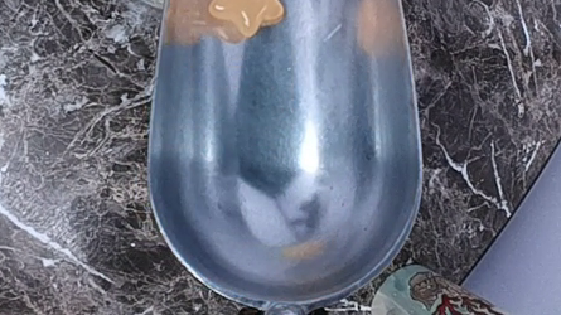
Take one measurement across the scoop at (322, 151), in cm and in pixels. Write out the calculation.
Physical span ≈ 6.5 cm
Endpoints: (149, 171), (418, 140)
Apparent span = √((418 - 149)² + (171 - 140)²) = 271 px
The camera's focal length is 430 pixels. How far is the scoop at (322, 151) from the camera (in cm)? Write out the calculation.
Depth = focal length · physical span / apparent span = 430 · 6.5 / 271 = 10.3 cm
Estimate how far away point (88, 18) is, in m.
0.233
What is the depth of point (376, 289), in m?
0.373
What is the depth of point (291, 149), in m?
0.098
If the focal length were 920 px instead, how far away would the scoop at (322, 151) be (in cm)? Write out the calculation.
Depth = focal length · physical span / apparent span = 920 · 6.5 / 271 = 22.1 cm
